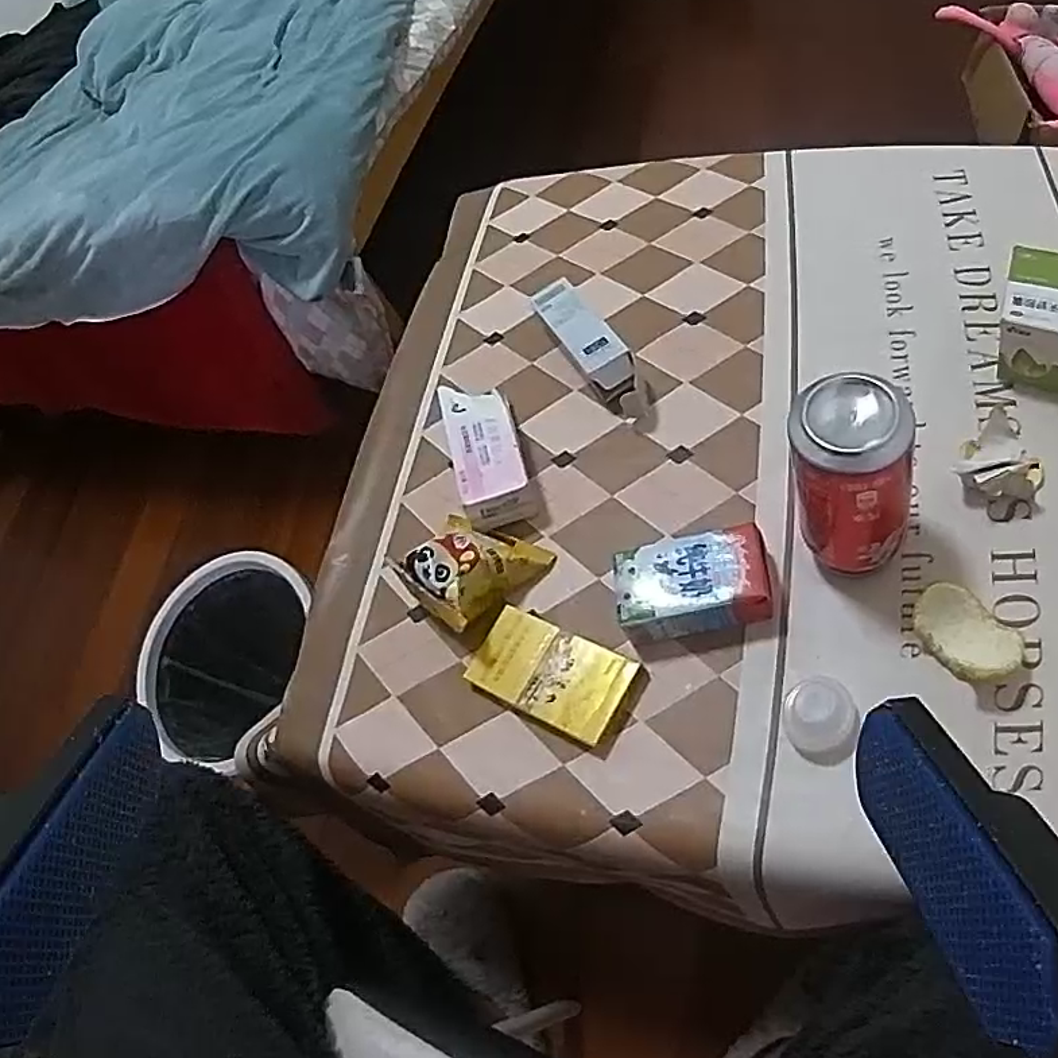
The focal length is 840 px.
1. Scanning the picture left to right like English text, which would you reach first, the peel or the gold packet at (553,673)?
the gold packet
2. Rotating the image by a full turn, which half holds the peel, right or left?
right
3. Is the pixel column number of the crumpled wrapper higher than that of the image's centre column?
yes
